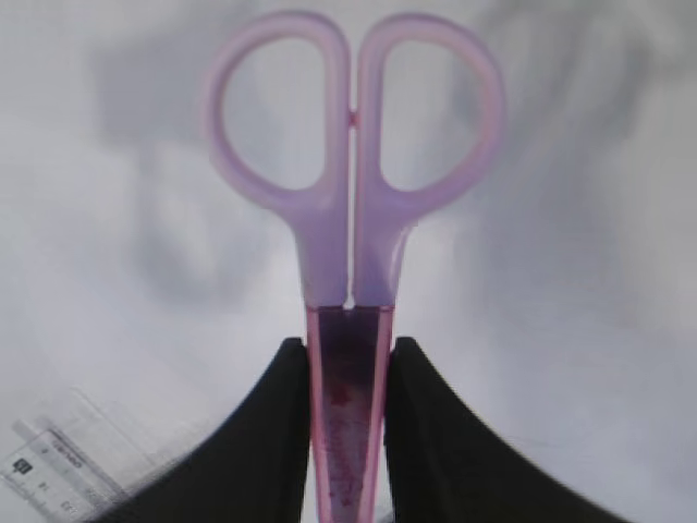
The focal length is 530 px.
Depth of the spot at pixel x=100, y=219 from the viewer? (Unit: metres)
0.166
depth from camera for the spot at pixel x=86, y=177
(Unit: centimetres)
16.2
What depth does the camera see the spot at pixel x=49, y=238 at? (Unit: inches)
6.6
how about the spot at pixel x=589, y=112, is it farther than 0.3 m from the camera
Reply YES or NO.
NO
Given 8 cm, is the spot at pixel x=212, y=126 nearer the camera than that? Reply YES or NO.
NO
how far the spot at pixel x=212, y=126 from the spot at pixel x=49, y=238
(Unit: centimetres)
6.4
